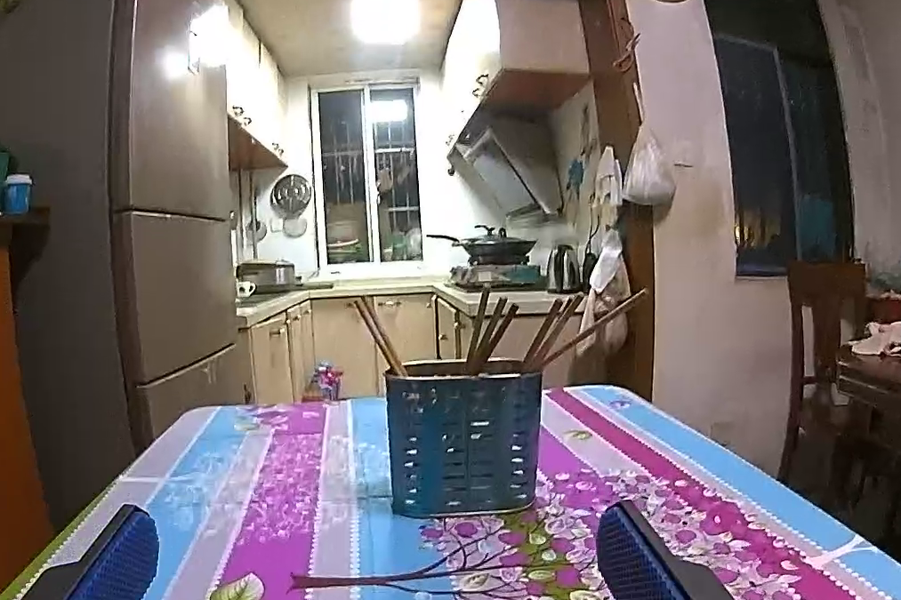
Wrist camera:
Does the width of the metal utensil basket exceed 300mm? no
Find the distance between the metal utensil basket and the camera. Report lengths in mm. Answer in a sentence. The image puts the metal utensil basket at a depth of 498mm.
